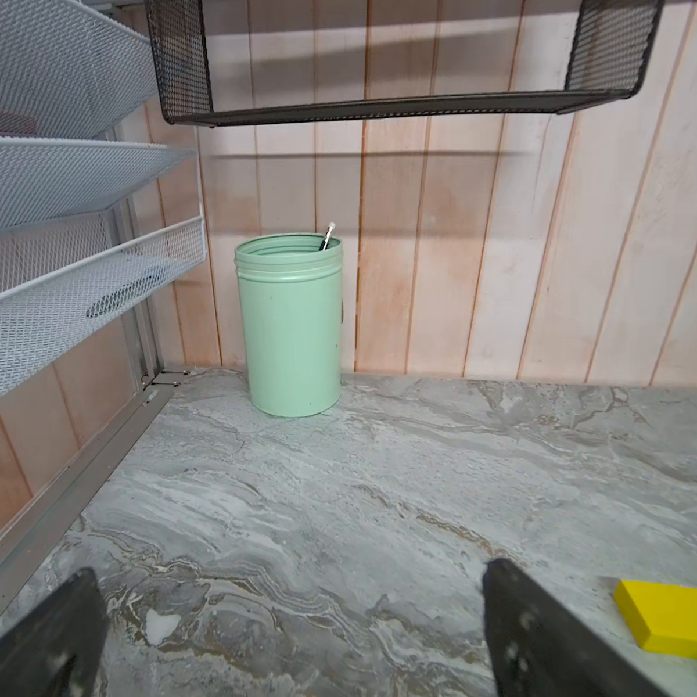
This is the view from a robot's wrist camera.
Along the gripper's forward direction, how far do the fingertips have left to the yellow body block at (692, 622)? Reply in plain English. The axial distance from the jaws to the yellow body block at (692, 622) is 6.3 centimetres.
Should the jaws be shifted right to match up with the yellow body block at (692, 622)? yep
